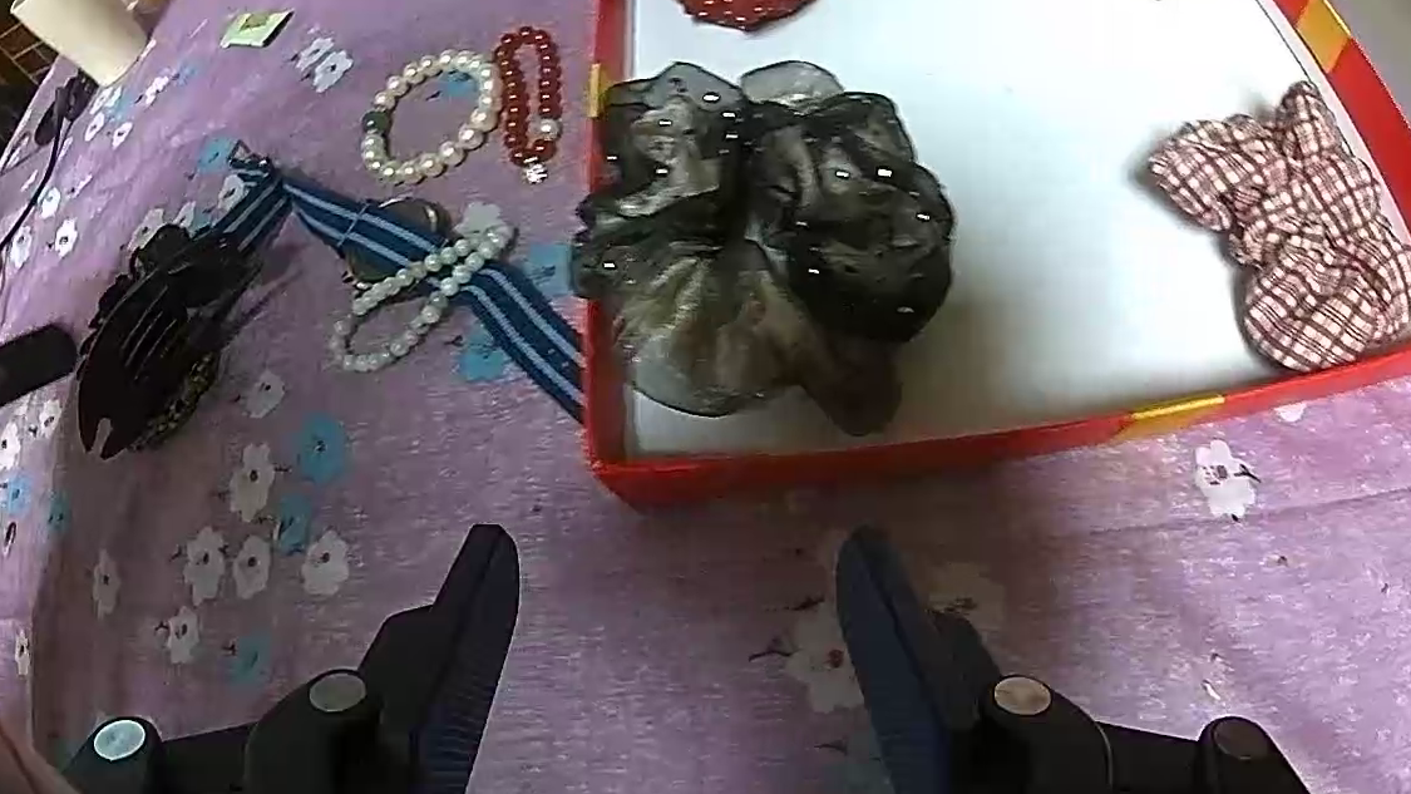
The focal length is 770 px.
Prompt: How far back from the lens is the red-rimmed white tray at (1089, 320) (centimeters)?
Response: 19.0 cm

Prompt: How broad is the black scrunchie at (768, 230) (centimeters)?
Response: 9.0 cm

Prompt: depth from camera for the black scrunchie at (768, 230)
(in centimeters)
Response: 17.8 cm

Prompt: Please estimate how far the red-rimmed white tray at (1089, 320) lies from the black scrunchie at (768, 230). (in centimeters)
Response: 9.5 cm

